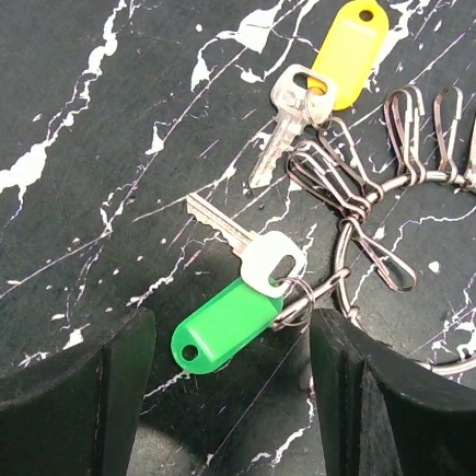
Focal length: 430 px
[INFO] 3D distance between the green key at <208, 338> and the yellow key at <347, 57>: 125 mm
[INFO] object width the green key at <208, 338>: 22 mm
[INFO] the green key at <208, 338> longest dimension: 41 mm
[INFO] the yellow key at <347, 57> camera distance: 173 mm
